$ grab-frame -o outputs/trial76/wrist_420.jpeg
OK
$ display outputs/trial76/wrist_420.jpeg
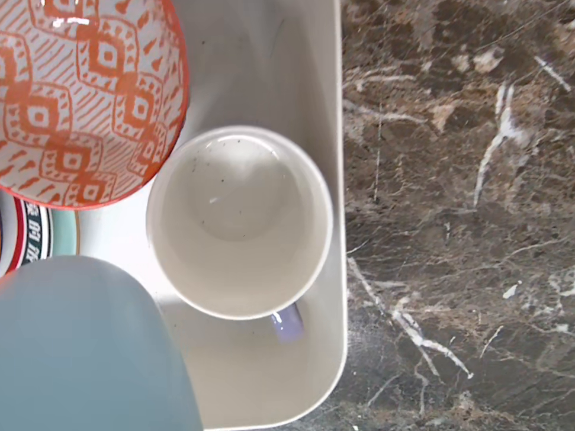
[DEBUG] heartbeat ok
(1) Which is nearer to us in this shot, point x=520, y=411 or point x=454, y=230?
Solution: point x=454, y=230
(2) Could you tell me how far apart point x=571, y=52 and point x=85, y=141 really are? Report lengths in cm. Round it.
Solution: 28 centimetres
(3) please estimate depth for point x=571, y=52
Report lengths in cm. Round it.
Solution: 28 centimetres
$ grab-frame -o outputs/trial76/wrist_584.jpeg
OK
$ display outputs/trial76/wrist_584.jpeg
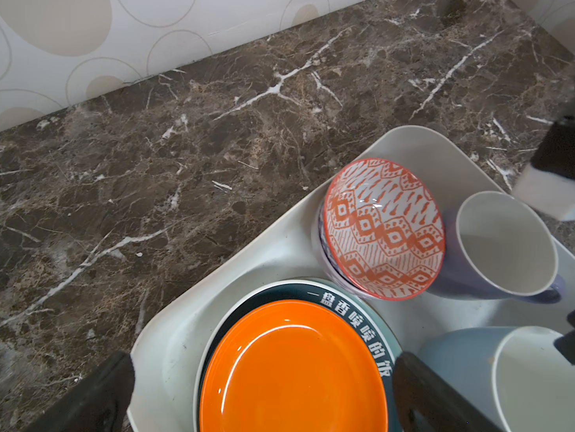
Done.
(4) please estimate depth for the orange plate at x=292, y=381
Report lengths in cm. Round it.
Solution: 23 centimetres
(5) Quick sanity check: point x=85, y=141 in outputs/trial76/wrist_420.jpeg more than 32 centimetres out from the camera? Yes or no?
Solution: no
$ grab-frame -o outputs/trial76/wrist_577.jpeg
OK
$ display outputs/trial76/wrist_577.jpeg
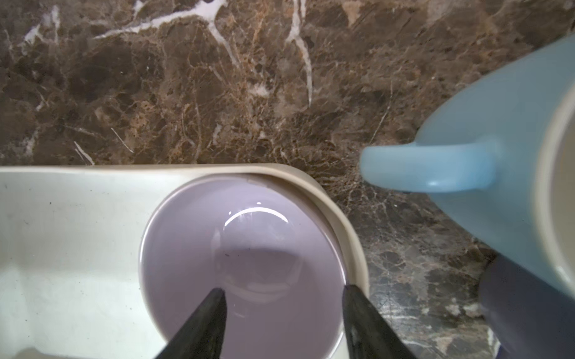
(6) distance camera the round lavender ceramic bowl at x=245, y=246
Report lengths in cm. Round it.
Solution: 15 centimetres
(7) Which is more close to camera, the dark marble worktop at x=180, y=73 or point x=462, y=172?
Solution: point x=462, y=172
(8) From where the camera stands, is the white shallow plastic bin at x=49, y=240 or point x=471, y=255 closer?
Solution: point x=471, y=255
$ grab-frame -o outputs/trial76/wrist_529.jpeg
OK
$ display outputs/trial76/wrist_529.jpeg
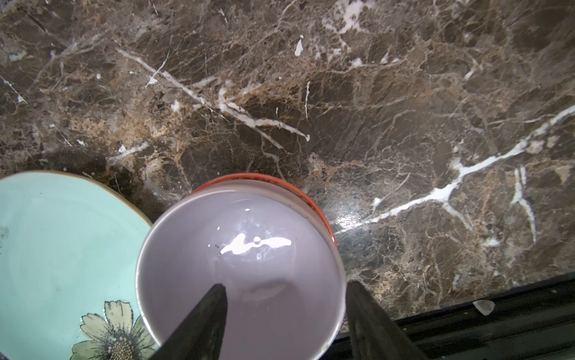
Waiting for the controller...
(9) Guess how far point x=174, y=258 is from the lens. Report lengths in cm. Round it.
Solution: 12 centimetres
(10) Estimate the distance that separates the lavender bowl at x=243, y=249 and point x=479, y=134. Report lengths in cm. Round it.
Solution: 21 centimetres
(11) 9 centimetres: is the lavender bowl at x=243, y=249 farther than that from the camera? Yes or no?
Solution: yes
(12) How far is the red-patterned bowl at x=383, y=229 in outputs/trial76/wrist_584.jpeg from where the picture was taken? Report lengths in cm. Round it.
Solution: 29 centimetres
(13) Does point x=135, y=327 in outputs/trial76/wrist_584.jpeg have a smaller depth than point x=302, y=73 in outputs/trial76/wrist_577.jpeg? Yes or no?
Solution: no
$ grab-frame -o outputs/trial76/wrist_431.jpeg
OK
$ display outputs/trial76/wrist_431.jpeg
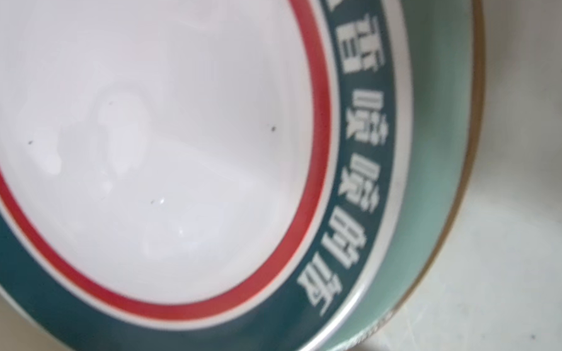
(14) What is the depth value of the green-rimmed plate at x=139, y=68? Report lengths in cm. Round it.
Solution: 13 centimetres
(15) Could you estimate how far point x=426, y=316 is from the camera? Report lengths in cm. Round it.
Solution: 14 centimetres
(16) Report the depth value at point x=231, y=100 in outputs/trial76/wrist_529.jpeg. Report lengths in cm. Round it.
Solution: 17 centimetres
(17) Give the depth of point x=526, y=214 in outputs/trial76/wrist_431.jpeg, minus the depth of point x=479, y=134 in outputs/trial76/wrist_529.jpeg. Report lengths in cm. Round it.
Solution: -5 centimetres
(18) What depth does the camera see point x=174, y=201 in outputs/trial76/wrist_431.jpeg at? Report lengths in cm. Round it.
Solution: 14 centimetres
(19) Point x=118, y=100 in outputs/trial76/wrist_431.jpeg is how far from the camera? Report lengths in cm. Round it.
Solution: 13 centimetres
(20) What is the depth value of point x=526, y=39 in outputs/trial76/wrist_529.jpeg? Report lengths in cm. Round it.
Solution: 16 centimetres
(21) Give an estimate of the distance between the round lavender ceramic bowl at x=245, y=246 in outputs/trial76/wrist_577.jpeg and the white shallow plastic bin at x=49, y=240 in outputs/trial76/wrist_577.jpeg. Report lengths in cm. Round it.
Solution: 21 centimetres
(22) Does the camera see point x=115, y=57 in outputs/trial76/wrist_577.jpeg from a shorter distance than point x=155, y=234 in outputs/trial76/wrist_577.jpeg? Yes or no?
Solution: no
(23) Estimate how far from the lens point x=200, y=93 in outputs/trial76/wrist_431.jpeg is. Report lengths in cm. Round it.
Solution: 12 centimetres
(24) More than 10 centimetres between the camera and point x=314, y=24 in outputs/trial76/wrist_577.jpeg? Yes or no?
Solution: yes
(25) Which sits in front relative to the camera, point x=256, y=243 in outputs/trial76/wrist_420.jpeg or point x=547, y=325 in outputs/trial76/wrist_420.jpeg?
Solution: point x=256, y=243 in outputs/trial76/wrist_420.jpeg
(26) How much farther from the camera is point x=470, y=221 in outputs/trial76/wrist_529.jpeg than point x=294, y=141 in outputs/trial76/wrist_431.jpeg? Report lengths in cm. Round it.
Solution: 7 centimetres
